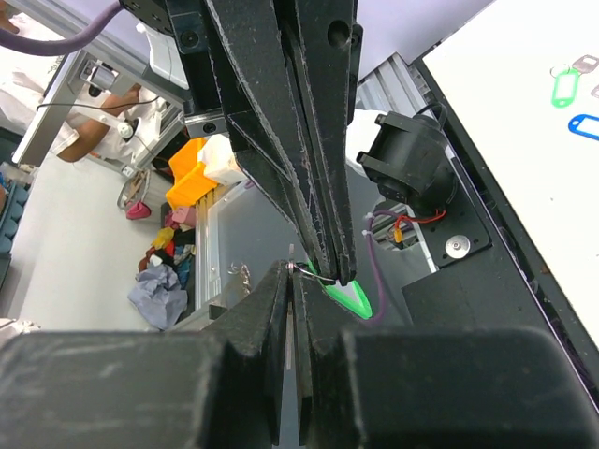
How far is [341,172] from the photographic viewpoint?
0.403 feet

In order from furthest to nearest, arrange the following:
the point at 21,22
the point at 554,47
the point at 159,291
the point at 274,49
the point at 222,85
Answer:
the point at 159,291
the point at 21,22
the point at 554,47
the point at 222,85
the point at 274,49

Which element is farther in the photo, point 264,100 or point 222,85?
point 222,85

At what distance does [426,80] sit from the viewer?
57.4 cm

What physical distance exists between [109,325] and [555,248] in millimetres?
2208

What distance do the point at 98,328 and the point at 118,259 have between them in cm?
45.8

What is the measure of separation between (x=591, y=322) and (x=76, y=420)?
0.428 meters

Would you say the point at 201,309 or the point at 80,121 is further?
the point at 80,121

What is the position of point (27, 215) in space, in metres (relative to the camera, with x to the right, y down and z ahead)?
(-1.524, -0.043, 2.056)

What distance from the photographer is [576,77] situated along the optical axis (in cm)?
42.1

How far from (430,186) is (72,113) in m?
1.185

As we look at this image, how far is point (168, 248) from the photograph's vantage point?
7.741 feet

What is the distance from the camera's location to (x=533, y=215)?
0.402 meters

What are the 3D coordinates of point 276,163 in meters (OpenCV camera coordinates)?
(-0.008, -0.023, 0.141)

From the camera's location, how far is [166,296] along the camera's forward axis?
7.056 feet

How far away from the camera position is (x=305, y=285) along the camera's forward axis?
0.114 m

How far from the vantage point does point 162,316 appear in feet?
7.006

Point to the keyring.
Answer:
(348,296)

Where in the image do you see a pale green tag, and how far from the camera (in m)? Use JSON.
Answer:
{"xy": [564, 86], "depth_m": 0.426}
